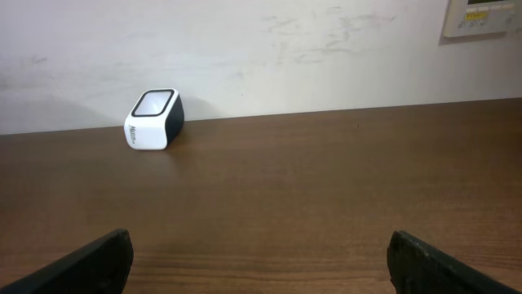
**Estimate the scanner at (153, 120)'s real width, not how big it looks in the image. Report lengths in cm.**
My estimate is 11.7 cm.

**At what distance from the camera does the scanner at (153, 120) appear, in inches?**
20.0 in.

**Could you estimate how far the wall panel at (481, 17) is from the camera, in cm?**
Roughly 50.5 cm.

